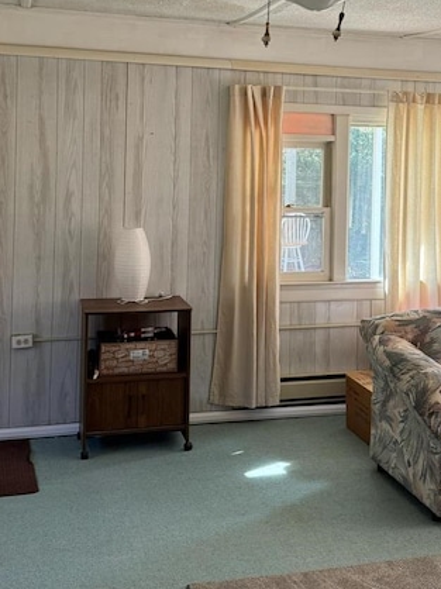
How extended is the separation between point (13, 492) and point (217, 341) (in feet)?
5.14

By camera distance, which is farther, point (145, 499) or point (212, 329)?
point (212, 329)

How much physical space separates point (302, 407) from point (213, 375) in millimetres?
660

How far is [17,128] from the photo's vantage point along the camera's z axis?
15.4ft

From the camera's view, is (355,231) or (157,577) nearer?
(157,577)

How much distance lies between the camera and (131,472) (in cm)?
442

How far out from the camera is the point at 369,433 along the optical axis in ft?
15.6

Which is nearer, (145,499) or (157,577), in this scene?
(157,577)

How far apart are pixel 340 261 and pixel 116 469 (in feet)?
6.54

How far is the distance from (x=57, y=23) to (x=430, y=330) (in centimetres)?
277

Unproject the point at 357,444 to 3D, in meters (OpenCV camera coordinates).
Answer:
(0.80, 0.87, 4.84)

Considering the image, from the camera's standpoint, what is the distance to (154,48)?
4849 millimetres

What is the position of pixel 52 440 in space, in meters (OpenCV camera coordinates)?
(-0.97, 0.83, 4.94)

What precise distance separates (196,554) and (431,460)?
112 cm

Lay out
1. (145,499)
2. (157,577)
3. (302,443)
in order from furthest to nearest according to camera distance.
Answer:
1. (302,443)
2. (145,499)
3. (157,577)

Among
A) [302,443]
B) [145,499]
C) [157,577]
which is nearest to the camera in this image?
[157,577]

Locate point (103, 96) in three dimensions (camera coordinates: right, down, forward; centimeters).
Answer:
(-70, -119, 480)

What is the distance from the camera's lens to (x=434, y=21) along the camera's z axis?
456 centimetres

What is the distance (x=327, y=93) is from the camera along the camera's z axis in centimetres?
519

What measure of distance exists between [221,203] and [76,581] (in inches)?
98.2

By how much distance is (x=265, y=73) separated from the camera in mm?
5058

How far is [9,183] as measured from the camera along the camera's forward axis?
4.74m

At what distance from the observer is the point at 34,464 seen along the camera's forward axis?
4.54 meters
